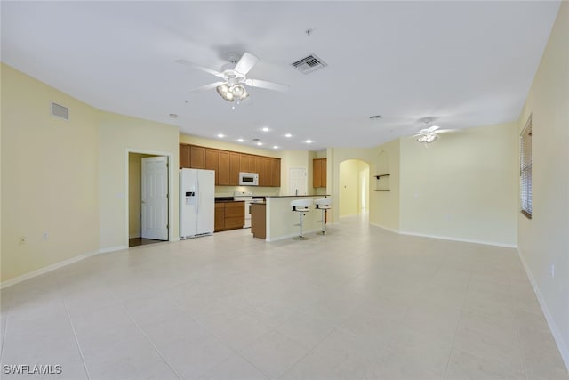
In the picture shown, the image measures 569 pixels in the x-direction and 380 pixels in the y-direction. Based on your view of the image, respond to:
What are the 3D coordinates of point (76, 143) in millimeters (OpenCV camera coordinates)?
(-3572, -795, 4039)

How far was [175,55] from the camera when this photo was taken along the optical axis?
2643 mm

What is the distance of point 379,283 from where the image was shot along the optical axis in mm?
3098

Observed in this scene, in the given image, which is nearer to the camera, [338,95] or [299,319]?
[299,319]

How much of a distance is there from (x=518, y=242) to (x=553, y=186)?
3539 millimetres

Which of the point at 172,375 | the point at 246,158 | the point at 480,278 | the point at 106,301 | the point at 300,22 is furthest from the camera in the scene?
the point at 246,158

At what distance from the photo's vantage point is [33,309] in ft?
7.98

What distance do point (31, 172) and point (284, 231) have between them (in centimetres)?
467

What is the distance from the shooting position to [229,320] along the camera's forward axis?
2.22 meters

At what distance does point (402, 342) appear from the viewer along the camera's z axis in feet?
6.23

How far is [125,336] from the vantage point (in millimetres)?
1968

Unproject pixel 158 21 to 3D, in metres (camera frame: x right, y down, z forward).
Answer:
(-1.13, -1.50, 2.10)

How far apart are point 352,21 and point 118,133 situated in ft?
15.9

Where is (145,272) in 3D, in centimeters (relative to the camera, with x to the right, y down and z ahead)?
(-207, 123, 350)

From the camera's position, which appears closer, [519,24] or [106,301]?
[519,24]

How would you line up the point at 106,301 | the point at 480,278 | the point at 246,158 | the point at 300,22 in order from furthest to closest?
the point at 246,158, the point at 480,278, the point at 106,301, the point at 300,22

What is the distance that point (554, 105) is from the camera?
2.18m

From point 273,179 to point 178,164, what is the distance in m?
3.84

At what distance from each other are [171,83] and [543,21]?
4.11 meters

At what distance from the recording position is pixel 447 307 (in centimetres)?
248

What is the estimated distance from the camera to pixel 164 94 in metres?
3.77

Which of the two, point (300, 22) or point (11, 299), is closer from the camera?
point (300, 22)

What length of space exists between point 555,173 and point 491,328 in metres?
1.50
